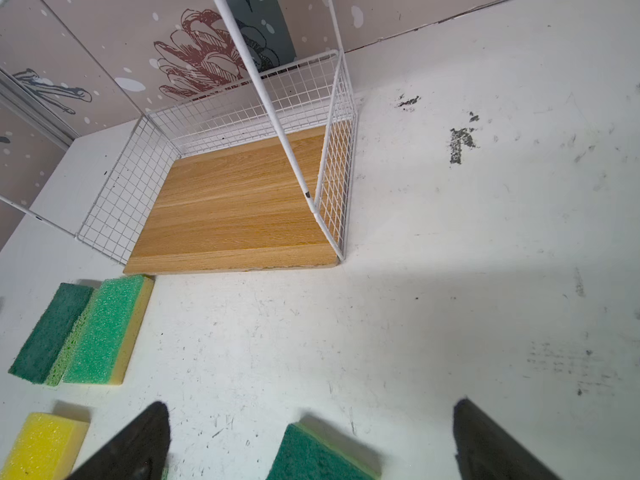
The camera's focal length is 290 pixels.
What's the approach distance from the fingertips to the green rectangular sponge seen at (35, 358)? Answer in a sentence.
I'd say 19.9 cm.
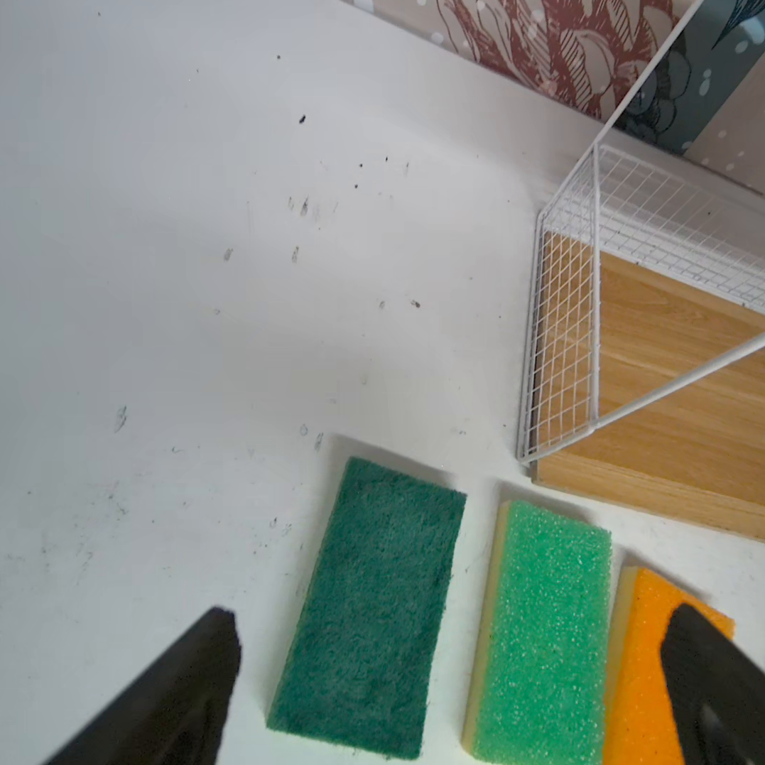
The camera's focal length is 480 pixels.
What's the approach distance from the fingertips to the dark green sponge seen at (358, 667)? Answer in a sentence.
I'd say 7.6 cm.
